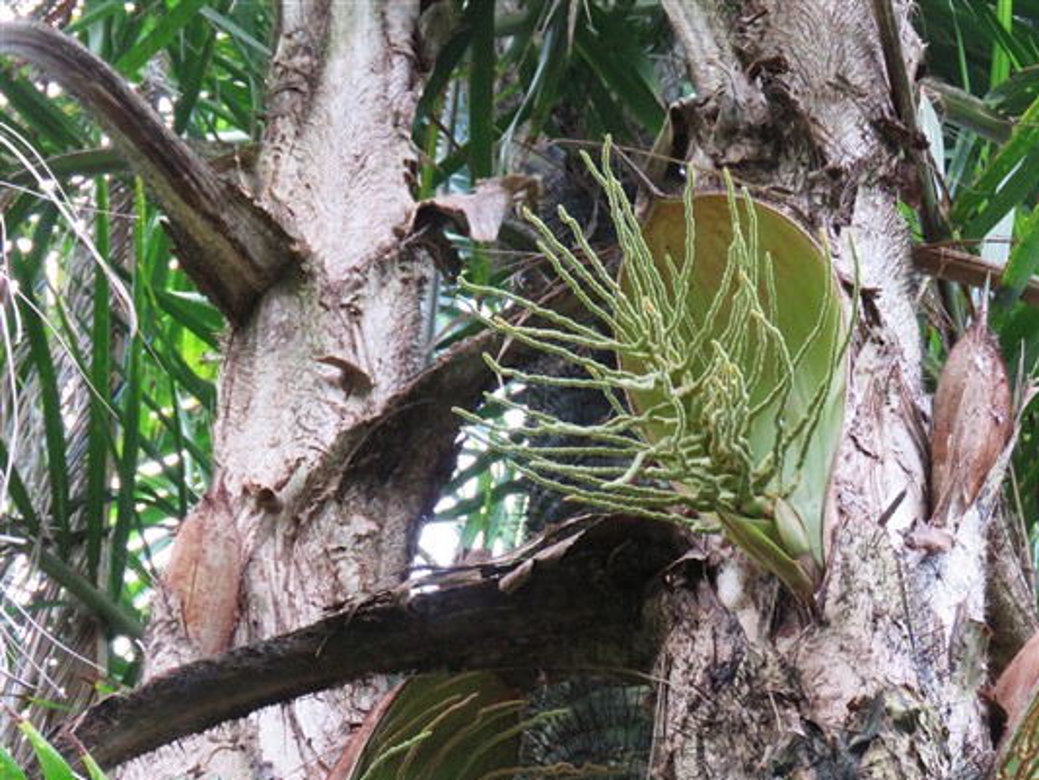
The curved branch at column 423, row 633 lies at roughly 2.21 m from the camera.
Relative to the camera, the green flower spike at column 697, row 374 sits at a depth of 2.10 m.
The distance separating the green flower spike at column 697, row 374 and the curved branch at column 423, row 633 is roughly 0.37 m.
The camera is separated from pixel column 983, row 386 by 2.16 m.
